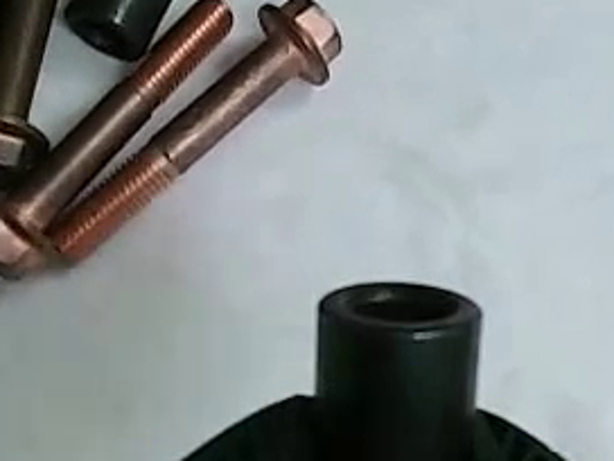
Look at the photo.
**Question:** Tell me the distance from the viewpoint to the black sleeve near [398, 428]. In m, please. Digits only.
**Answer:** 0.123

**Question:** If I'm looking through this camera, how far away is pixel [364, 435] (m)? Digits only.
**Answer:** 0.124

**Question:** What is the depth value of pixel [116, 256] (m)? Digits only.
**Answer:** 0.216

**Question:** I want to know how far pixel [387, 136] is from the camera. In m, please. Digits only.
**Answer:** 0.228

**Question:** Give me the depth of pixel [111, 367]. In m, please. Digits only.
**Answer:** 0.208

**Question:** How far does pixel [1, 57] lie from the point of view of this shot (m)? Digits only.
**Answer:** 0.218

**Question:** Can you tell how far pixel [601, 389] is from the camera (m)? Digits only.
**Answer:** 0.210

